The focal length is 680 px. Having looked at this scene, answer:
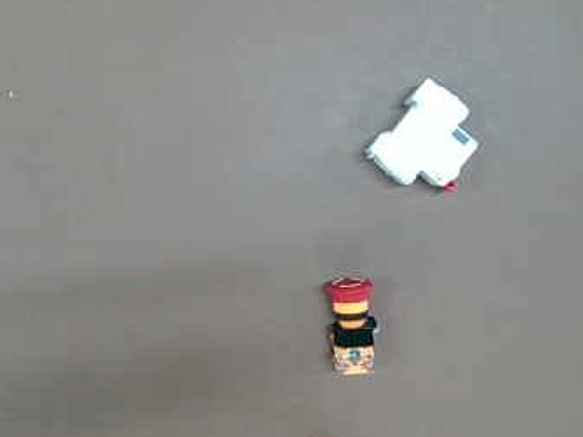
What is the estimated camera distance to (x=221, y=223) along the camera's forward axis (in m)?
0.58

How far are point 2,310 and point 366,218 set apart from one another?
1.076 feet

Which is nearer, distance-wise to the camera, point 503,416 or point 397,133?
point 397,133

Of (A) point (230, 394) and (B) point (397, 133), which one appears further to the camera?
(A) point (230, 394)

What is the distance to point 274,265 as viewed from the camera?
580 millimetres

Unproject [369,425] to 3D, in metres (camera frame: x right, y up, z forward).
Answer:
(0.069, -0.183, 0.591)

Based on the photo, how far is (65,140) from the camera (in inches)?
22.47

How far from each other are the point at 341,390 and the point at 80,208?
277 millimetres

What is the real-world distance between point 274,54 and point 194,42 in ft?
0.22

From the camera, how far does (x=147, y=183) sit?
574 millimetres

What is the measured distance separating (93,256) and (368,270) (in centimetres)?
23.8

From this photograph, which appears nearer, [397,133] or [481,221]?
[397,133]

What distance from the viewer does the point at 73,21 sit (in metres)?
0.56

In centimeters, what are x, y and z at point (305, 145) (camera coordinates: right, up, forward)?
(1.1, 6.1, 57.3)

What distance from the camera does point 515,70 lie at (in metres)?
0.57

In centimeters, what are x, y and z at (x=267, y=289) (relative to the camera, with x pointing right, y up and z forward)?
(-2.2, -6.2, 58.1)

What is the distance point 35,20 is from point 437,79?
341 mm

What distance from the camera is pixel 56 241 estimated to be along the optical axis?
0.58 metres

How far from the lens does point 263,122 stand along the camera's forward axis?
0.57 meters

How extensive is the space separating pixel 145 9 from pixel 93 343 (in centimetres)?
29.0

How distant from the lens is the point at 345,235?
57.9cm
